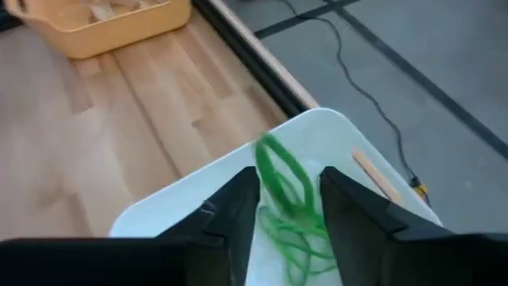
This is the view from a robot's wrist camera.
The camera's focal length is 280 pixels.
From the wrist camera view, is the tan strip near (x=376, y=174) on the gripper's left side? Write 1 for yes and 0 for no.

0

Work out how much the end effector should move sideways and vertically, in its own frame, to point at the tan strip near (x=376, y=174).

It's 76 millimetres right and 53 millimetres down.

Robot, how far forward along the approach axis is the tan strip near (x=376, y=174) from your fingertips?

Estimated 100 millimetres.

